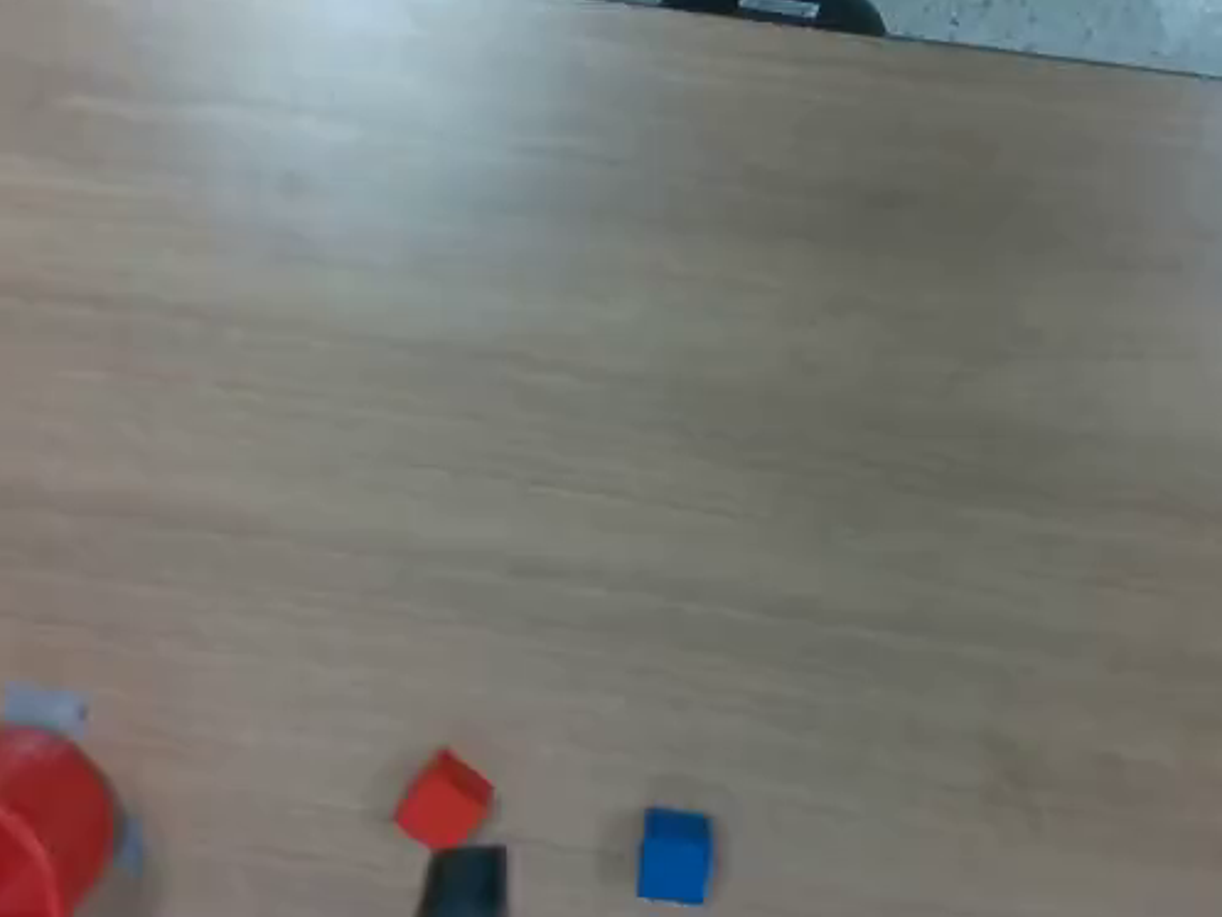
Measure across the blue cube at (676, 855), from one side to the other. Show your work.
Real size ≈ 2.7 cm
Edges: (640, 851), (711, 860)
Size in pixels = sqrt((711 - 640)^2 + (860 - 851)^2) = 72 px
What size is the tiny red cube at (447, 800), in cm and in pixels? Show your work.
Real size ≈ 3.3 cm
Edges: (418, 842), (471, 768)
Size in pixels = sqrt((471 - 418)^2 + (842 - 768)^2) = 91 px
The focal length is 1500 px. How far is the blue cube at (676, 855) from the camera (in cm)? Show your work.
Depth = focal length * real size / size in pixels = 1500 * 2.7 / 72 = 56.3 cm
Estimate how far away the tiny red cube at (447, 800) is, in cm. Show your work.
Depth = focal length * real size / size in pixels = 1500 * 3.3 / 91 = 54.4 cm
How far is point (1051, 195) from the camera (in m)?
0.552
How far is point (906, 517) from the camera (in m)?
0.572
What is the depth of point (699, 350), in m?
0.566
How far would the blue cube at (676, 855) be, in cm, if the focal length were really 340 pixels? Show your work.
Depth = focal length * real size / size in pixels = 340 * 2.7 / 72 = 12.8 cm
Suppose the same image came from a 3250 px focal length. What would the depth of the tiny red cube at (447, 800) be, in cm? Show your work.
Depth = focal length * real size / size in pixels = 3250 * 3.3 / 91 = 117.9 cm
